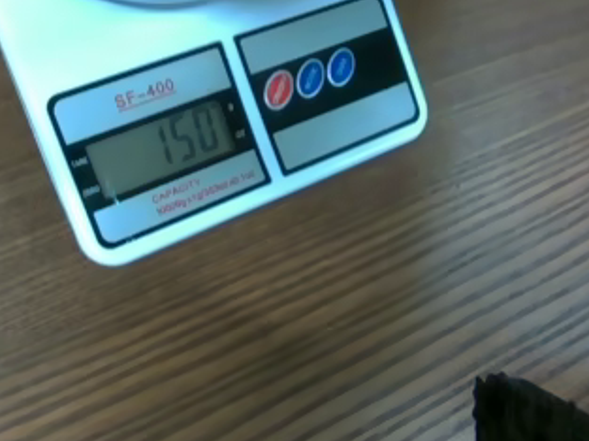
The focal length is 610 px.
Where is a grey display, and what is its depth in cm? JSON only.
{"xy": [179, 140], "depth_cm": 21.9}
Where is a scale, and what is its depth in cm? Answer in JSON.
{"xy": [217, 81], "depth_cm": 22.4}
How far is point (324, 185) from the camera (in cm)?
25.0
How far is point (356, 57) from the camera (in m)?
0.242
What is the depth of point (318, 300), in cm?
24.2
